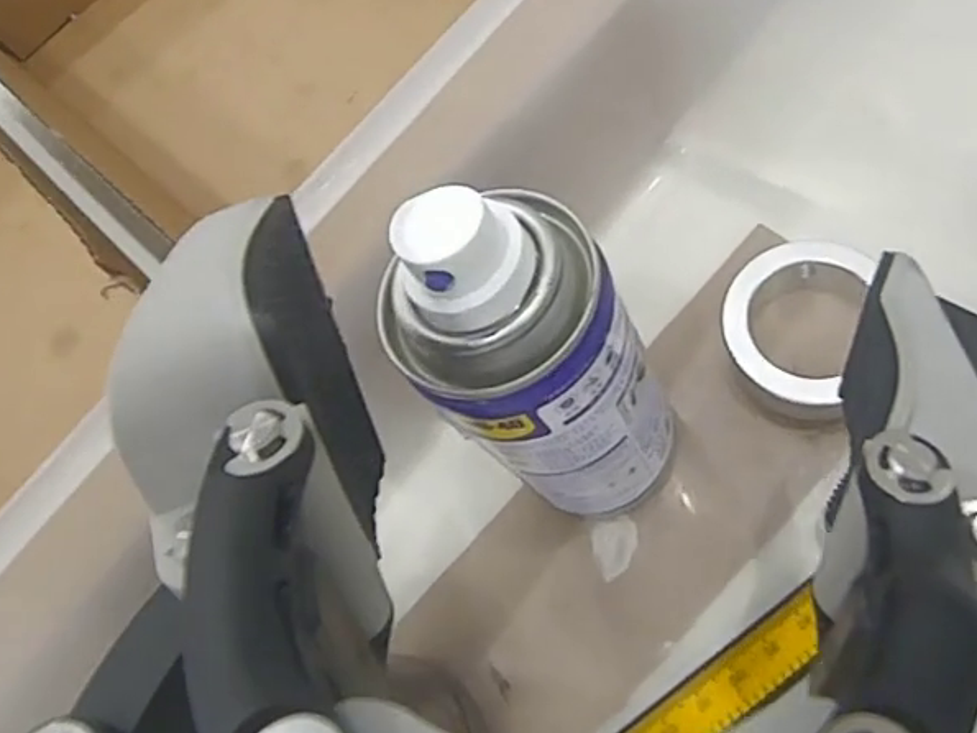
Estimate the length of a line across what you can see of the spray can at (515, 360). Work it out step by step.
Real span ~ 4.1 cm
Edge pixels: (452, 424), (609, 267)
Span in pixels = sqrt((609 - 452)**2 + (424 - 267)**2) = 222 px
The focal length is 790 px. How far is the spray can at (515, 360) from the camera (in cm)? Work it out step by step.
Depth = focal length * real span / span in pixels = 790 * 4.1 / 222 = 14.6 cm
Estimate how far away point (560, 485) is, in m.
0.181
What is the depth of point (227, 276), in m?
0.102
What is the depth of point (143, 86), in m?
0.357
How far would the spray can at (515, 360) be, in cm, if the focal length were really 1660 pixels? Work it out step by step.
Depth = focal length * real span / span in pixels = 1660 * 4.1 / 222 = 30.7 cm
